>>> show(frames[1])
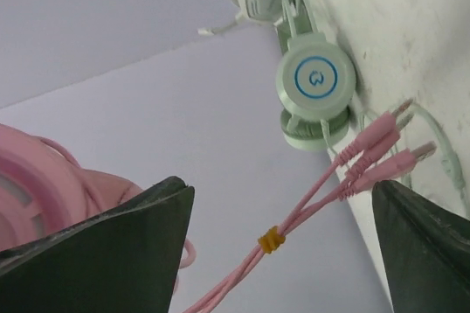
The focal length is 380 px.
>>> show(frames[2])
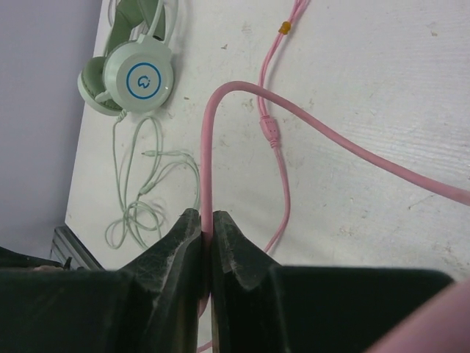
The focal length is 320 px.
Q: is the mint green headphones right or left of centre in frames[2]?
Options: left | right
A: left
